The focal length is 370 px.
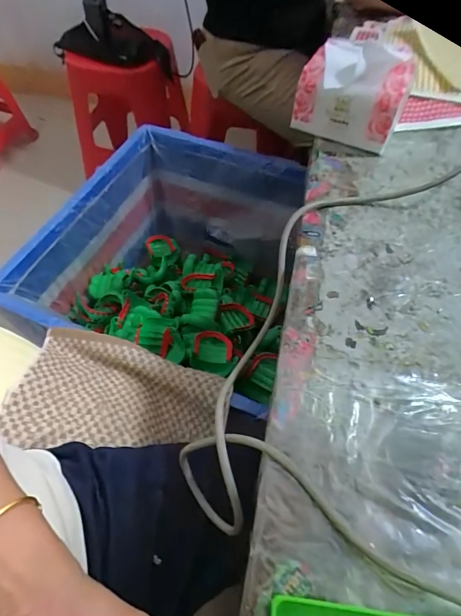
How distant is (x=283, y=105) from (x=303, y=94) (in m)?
0.340

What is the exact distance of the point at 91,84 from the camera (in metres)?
1.057

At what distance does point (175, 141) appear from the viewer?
898mm

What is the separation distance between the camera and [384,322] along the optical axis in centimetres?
35.0

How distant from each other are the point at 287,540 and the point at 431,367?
19.0 cm

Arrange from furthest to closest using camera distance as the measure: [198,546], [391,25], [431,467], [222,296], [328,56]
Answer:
[222,296] > [391,25] > [328,56] > [198,546] > [431,467]

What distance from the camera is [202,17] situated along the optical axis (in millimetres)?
801

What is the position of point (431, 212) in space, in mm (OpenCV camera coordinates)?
(230, -109, 423)

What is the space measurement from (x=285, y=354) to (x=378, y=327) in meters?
0.093

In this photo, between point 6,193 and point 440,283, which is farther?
point 6,193

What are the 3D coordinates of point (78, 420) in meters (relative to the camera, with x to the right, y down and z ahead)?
(-0.216, 0.159, 0.524)

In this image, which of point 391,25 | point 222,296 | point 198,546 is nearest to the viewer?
point 198,546

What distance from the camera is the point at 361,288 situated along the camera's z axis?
37.0 cm

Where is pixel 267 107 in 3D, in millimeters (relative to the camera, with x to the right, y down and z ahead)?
(79, -430, 795)

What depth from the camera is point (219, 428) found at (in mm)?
326

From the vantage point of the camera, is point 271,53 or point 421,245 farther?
point 271,53

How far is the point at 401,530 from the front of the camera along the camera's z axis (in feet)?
0.854

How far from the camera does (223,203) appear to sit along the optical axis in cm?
101.8

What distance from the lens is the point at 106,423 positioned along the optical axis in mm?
533

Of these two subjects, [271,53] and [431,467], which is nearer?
[431,467]

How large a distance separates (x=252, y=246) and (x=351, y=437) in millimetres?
742

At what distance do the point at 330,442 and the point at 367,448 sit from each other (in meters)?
0.028

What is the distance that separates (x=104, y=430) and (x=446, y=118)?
2.095 feet
